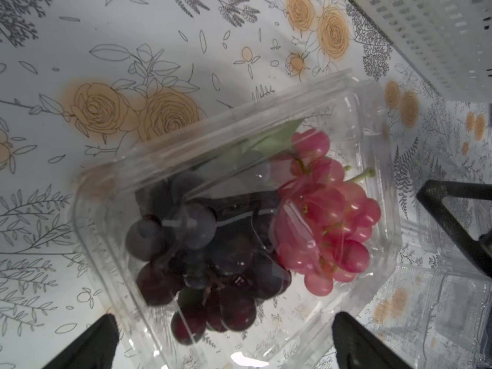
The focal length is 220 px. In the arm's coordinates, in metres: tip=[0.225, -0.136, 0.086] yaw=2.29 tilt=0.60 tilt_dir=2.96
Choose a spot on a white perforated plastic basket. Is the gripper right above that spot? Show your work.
White perforated plastic basket: pixel (466, 43)
Spot straight below the gripper: (175, 262)
Offset right in the image: about 0.235 m
Offset up in the image: about 0.161 m
Image right, in the arm's axes = (cos(yaw), sin(yaw)) = (cos(2.29), sin(2.29)) = (-0.659, 0.752)
Image up, in the arm's axes = (-sin(yaw), cos(yaw)) = (-0.752, -0.659)
Move = offset right * image right + offset up * image up = 0.235 * (-0.659, 0.752) + 0.161 * (-0.752, -0.659) = (-0.276, 0.071) m
New position = tip + move = (0.225, -0.136) + (-0.276, 0.071) = (-0.051, -0.065) m
Length of the move = sqrt((-0.276)^2 + 0.071^2) = 0.285 m
Lined up (within 0.02 m)? 0.285 >= 0.02, so no
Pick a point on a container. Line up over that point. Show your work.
Container: pixel (259, 360)
Spot straight below the gripper: (175, 262)
Offset right in the image: about 0.075 m
Offset up in the image: about -0.101 m
Image right, in the arm's axes = (cos(yaw), sin(yaw)) = (cos(2.29), sin(2.29)) = (-0.659, 0.752)
Image up, in the arm's axes = (-sin(yaw), cos(yaw)) = (-0.752, -0.659)
Move = offset right * image right + offset up * image up = 0.075 * (-0.659, 0.752) + (-0.101) * (-0.752, -0.659) = (0.027, 0.123) m
New position = tip + move = (0.225, -0.136) + (0.027, 0.123) = (0.252, -0.013) m
Length of the move = sqrt(0.027^2 + 0.123^2) = 0.126 m
Lined up before the move (within 0.02 m)? 0.126 >= 0.02, so no
